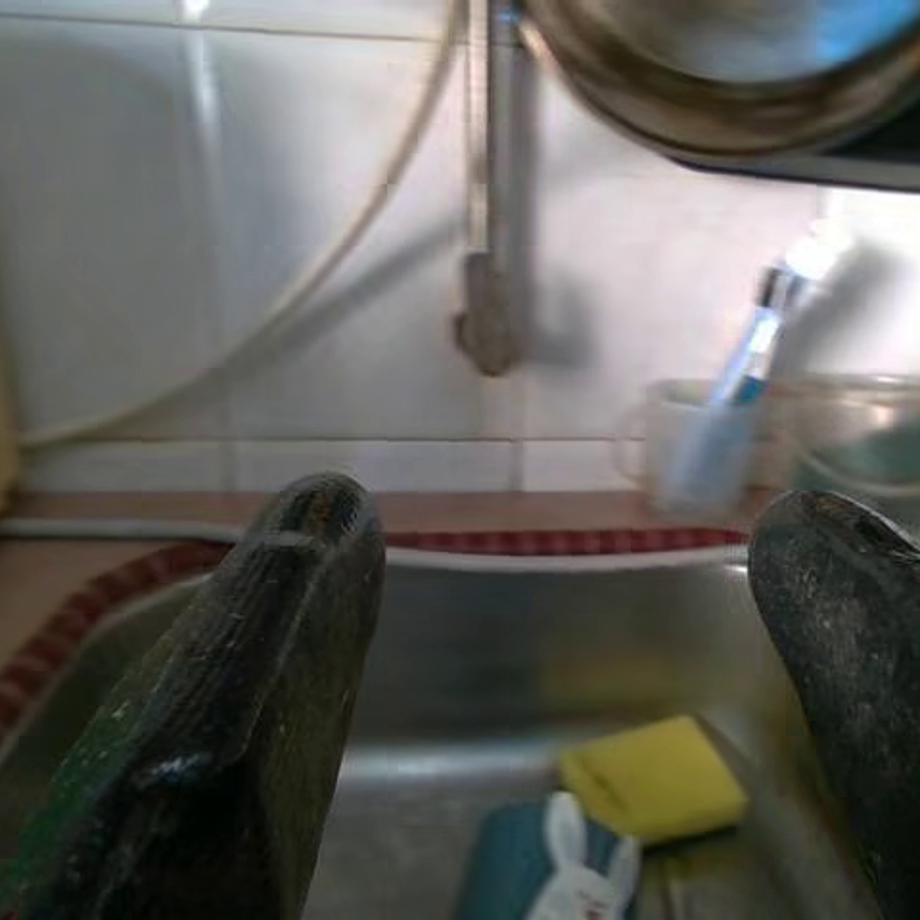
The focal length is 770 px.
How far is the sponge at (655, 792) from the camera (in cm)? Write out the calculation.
True size: about 6.8 cm
Endpoints: (637, 726), (669, 841)
Size in pixels = sqrt((669 - 637)^2 + (841 - 726)^2) = 119 px
Depth = focal length * true size / size in pixels = 770 * 6.8 / 119 = 44.0 cm
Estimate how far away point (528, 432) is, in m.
0.508
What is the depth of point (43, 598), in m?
0.367
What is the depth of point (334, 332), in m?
0.470
